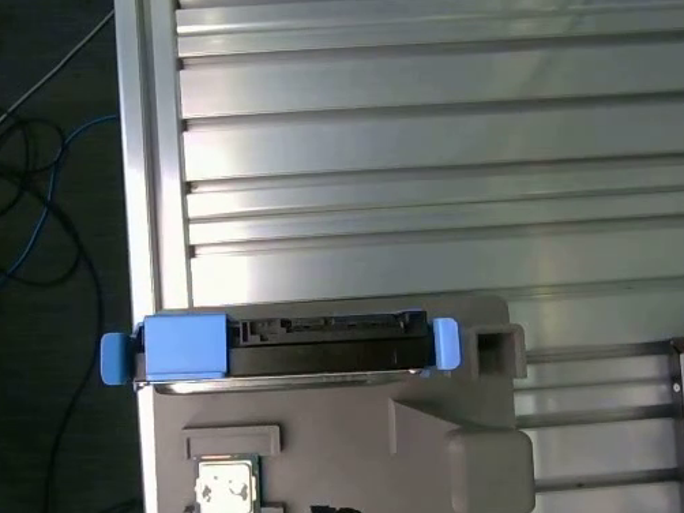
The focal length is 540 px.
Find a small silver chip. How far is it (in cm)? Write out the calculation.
Pixel: (228, 495)
Edges: (195, 487), (258, 487)
Size in pixels = 258 − 195 = 63 px
Real size ≈ 3.5 cm
Depth = focal length × real size / size in pixels = 540 × 3.5 / 63 = 30.0 cm
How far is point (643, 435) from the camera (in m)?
0.331
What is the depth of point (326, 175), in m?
0.331
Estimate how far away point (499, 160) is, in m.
0.334
